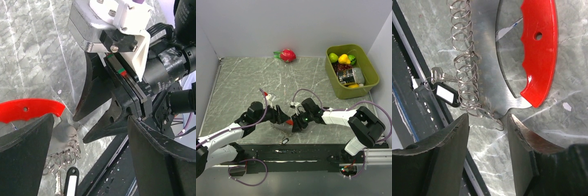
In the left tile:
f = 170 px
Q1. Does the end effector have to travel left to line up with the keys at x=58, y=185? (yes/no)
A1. Yes.

